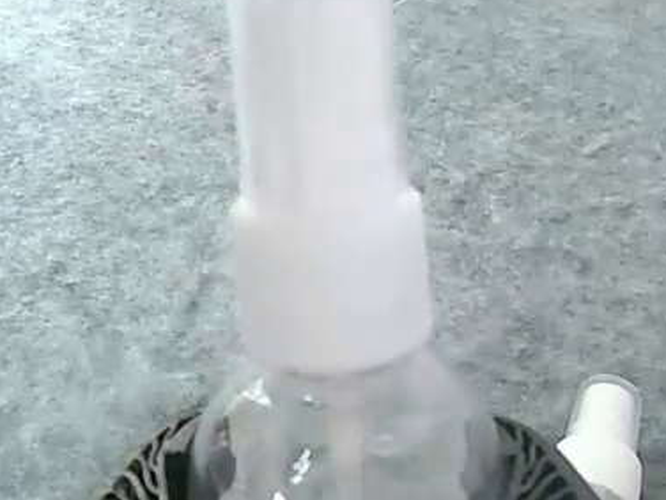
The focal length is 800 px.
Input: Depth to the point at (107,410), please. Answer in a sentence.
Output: Looking through the camera, the point at (107,410) is about 25 cm away.
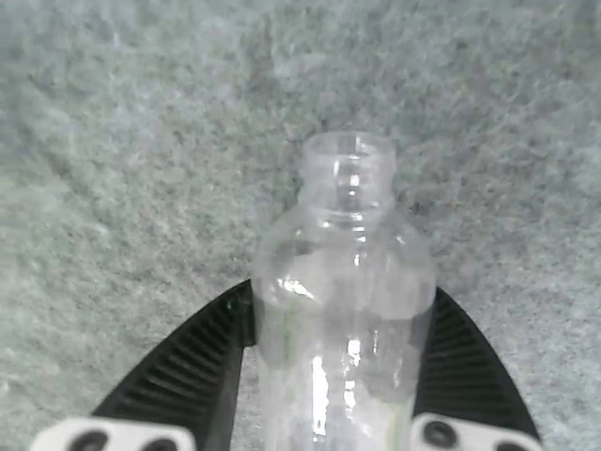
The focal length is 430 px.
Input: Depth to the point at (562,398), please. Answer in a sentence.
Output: Looking through the camera, the point at (562,398) is about 14 cm away.
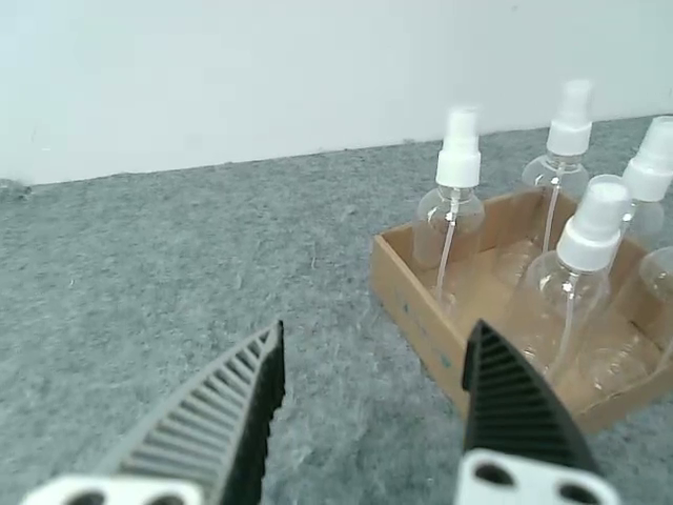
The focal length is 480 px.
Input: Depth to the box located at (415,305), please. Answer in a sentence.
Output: Looking through the camera, the box located at (415,305) is about 27 cm away.
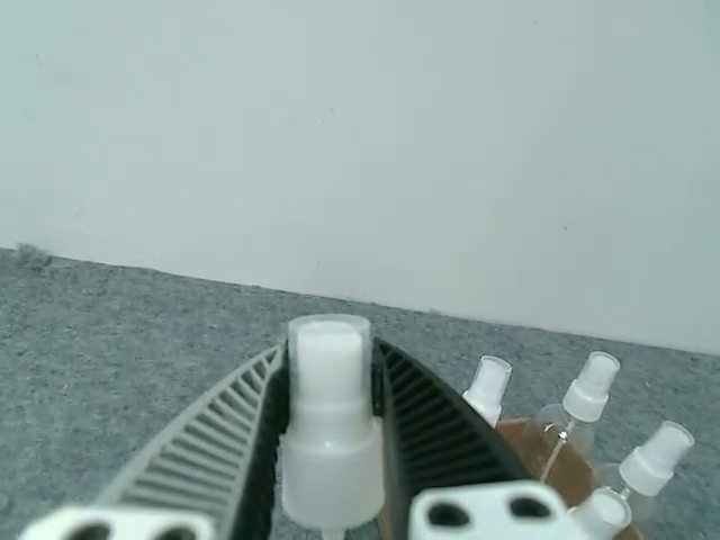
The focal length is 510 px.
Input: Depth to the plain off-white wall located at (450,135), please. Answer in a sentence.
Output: Looking through the camera, the plain off-white wall located at (450,135) is about 52 cm away.
